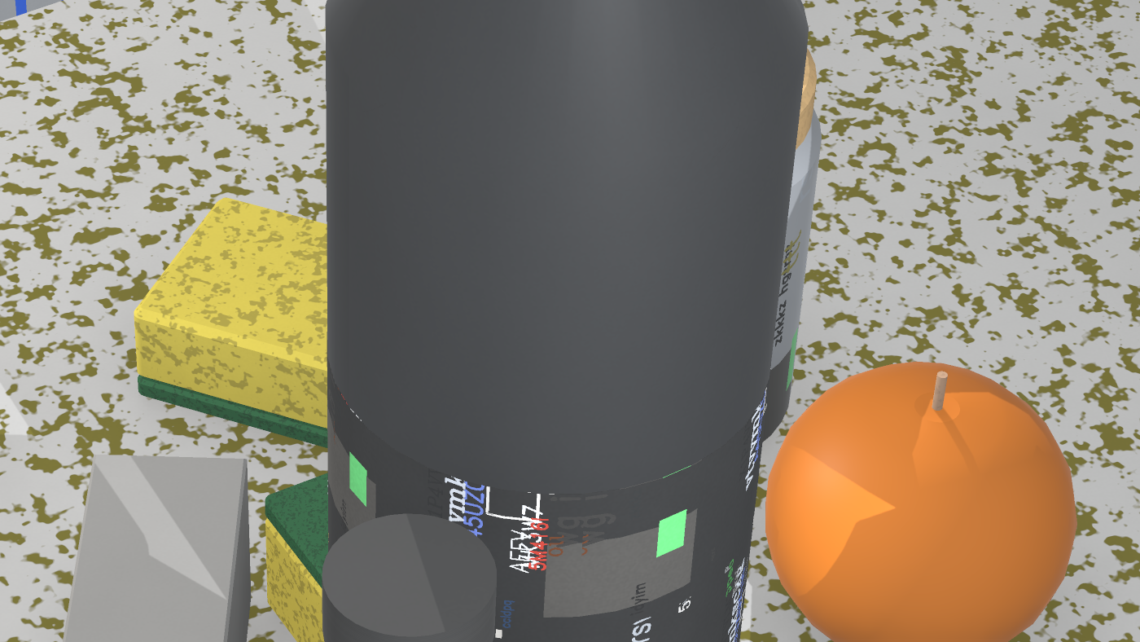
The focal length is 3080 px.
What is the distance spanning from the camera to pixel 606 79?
524 mm

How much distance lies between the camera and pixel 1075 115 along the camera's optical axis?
0.945 m

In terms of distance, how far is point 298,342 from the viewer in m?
0.800

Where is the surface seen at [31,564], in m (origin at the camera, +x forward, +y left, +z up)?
(0.775, 0.135, -0.061)

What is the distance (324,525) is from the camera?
29.03 inches

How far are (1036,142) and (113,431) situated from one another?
29.9 cm

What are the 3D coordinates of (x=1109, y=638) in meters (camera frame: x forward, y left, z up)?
(0.772, -0.135, -0.079)

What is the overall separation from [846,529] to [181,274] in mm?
203

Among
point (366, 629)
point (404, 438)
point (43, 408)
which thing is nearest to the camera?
point (366, 629)

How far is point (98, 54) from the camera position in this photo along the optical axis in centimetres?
94.6

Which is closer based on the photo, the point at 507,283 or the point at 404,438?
the point at 507,283

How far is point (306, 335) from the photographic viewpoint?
2.631 feet

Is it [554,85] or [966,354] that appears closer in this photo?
[554,85]

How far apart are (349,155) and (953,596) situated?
0.756 ft

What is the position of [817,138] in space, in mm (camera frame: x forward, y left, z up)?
(774, -62, 46)

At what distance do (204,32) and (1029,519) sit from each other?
0.350 metres

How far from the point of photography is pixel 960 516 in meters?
0.716

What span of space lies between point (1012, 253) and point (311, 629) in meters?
0.258

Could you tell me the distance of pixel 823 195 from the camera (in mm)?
908

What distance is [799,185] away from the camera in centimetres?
76.2

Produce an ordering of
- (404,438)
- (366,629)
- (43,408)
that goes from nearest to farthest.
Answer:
1. (366,629)
2. (404,438)
3. (43,408)

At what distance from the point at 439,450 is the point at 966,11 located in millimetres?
454

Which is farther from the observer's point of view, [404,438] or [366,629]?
[404,438]
